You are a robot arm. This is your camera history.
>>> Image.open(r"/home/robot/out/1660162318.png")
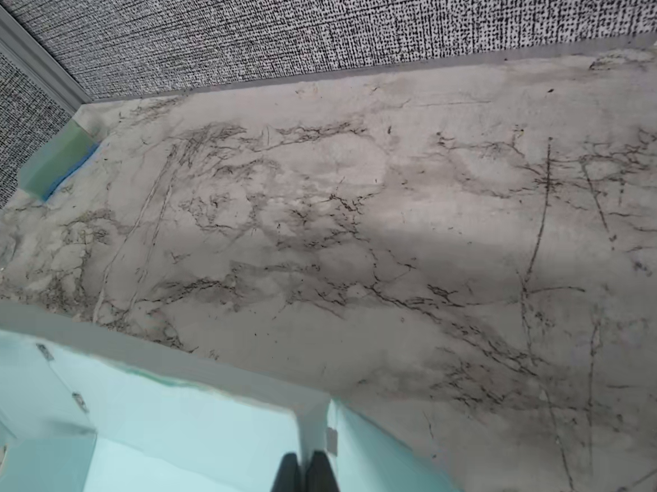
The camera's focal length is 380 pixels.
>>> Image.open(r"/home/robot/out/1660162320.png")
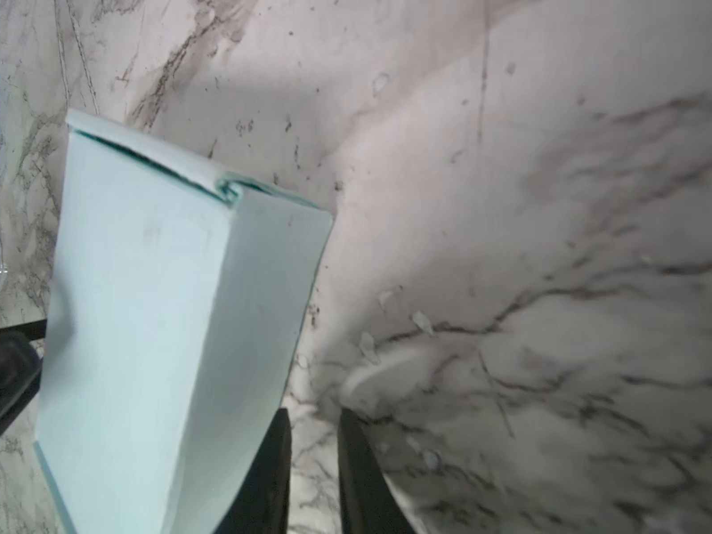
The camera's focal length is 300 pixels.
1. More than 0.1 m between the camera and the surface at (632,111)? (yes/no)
No.
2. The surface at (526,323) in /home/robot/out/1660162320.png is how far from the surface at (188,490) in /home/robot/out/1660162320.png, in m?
0.101
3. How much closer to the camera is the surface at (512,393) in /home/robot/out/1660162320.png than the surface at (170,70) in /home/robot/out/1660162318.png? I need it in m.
0.458
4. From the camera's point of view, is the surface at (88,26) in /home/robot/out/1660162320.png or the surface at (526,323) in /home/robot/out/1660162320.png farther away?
surface at (88,26) in /home/robot/out/1660162320.png
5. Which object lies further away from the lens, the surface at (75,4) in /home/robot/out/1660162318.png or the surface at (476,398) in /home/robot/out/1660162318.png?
surface at (75,4) in /home/robot/out/1660162318.png
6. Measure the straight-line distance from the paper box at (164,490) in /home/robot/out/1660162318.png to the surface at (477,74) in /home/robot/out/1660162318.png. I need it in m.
0.335
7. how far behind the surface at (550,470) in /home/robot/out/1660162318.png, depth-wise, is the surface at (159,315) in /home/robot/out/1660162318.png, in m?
0.141
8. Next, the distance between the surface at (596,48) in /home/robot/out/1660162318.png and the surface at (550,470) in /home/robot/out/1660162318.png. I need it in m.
0.267
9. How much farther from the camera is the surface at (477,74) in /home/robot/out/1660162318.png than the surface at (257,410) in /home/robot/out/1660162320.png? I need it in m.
0.210
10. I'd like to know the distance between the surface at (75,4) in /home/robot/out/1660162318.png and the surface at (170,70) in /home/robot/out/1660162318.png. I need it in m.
0.148
